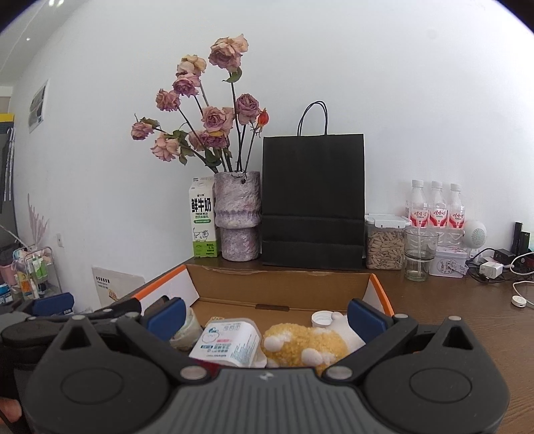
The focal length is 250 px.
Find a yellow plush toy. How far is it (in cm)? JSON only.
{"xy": [300, 347], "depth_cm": 23.7}
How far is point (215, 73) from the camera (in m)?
0.668
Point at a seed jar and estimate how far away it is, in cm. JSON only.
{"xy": [383, 243], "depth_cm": 55.4}
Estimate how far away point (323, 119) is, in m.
0.610
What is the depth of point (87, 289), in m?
1.153
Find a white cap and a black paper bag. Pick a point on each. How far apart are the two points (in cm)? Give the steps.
White cap: at (322, 318), depth ≈ 34.7 cm
Black paper bag: at (313, 200), depth ≈ 58.1 cm
Difference across the image ≈ 21.3 cm
Depth difference = 58.1 − 34.7 = 23.4 cm
Total distance = √(difference across the image² + depth difference²) = √(21.3² + 23.4²) = 31.6 cm
